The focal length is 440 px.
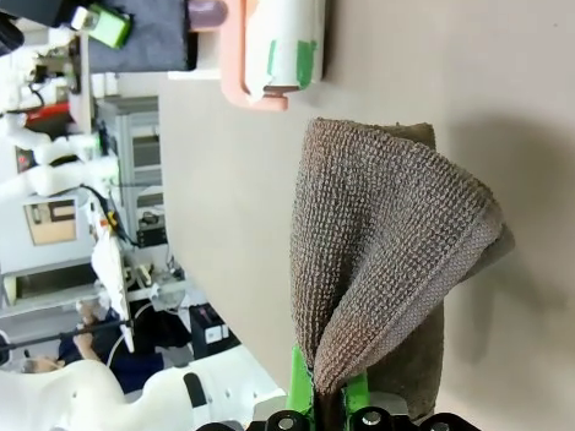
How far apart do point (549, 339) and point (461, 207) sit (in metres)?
0.13

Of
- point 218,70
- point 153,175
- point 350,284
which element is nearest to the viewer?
point 350,284

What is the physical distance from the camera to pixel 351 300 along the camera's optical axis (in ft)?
0.37

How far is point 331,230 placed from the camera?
0.12m

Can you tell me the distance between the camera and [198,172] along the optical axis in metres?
0.59

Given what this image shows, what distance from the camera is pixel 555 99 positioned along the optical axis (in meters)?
0.17

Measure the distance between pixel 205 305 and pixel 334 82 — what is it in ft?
6.65

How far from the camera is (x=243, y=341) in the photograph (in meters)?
0.54

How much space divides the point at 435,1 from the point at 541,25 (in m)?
0.07

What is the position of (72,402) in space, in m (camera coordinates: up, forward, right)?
(-0.275, 0.581, -0.326)

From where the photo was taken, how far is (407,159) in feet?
0.37

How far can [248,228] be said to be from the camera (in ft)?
1.55

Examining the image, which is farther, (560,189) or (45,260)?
(45,260)

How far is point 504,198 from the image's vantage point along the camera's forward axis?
8.02 inches

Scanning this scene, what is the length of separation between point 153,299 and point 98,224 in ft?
1.74

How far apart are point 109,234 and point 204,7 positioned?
196.7 centimetres

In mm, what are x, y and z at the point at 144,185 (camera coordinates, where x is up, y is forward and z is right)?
(140, 1971, -651)

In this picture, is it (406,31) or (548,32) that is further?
(406,31)

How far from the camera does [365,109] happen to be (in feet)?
0.94

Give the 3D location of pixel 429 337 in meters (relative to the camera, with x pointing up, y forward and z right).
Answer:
(-0.041, 0.143, 0.048)

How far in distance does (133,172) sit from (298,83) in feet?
5.82

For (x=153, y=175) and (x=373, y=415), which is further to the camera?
(x=153, y=175)

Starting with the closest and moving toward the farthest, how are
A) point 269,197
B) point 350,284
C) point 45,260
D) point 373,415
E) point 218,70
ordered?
1. point 373,415
2. point 350,284
3. point 218,70
4. point 269,197
5. point 45,260
